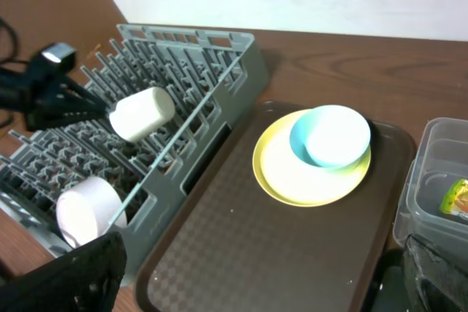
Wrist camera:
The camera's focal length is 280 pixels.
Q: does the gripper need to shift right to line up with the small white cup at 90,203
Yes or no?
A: no
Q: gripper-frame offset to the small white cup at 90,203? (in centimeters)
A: 24.3 centimetres to the left; 15.6 centimetres down; 25.8 centimetres forward
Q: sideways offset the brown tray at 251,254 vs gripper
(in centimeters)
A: 1.3 centimetres to the left
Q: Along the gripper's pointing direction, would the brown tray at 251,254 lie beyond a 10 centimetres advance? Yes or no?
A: yes
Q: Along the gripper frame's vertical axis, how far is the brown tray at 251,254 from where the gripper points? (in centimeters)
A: 22.2 centimetres down
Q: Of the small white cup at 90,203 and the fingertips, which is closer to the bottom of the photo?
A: the fingertips
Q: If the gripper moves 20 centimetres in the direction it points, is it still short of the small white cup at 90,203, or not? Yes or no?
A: yes
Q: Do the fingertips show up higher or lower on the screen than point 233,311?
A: higher
